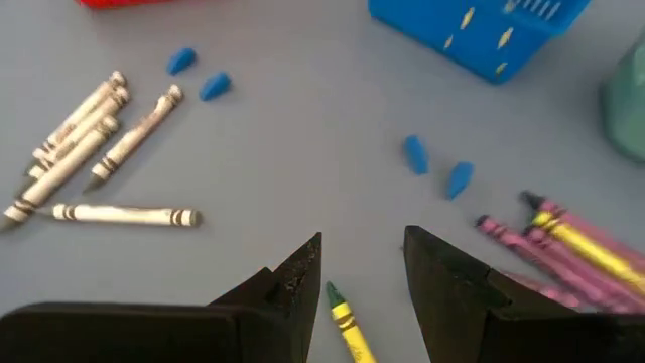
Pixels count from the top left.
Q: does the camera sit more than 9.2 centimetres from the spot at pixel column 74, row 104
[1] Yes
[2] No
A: [1]
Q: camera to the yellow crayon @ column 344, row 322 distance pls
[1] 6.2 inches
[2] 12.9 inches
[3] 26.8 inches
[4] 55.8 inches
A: [1]
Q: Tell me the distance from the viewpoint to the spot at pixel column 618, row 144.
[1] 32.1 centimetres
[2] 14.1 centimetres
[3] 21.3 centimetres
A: [3]
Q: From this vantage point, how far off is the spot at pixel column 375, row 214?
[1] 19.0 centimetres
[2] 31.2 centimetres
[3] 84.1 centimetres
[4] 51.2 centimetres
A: [1]
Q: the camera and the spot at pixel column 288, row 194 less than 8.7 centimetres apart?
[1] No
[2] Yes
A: [1]
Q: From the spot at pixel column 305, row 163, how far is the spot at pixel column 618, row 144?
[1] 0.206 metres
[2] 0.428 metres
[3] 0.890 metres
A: [1]
